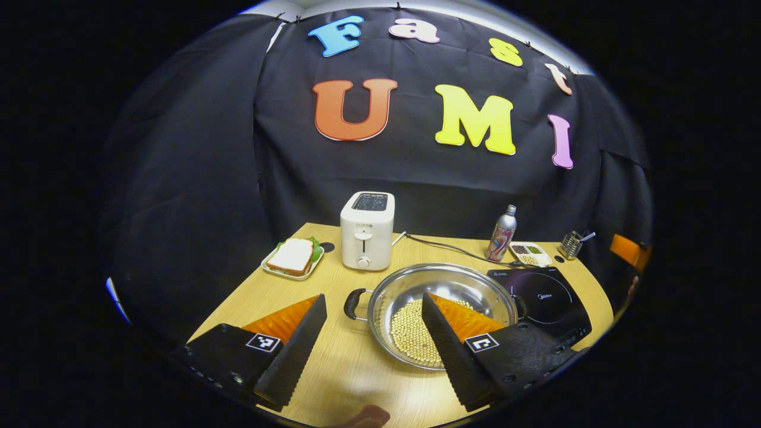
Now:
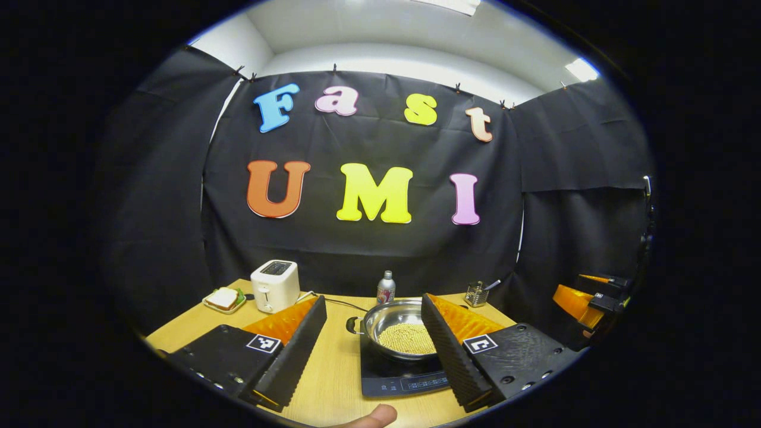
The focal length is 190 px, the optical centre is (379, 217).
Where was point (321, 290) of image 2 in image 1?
[418, 231]
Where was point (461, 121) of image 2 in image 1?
[544, 71]
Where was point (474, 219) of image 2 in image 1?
[569, 163]
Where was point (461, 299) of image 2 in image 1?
[555, 249]
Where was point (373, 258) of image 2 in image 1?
[477, 192]
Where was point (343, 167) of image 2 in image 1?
[438, 88]
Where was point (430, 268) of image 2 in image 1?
[527, 211]
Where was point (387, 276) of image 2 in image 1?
[511, 211]
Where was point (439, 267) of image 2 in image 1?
[535, 210]
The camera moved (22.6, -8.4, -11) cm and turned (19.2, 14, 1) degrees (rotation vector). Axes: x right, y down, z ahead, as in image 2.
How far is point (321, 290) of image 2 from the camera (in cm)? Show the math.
In image 1: (418, 231)
Lens distortion: too large to triangulate
Depth: about 79.5 cm
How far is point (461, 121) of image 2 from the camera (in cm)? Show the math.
In image 1: (544, 71)
Lens distortion: too large to triangulate
Depth: about 92.4 cm
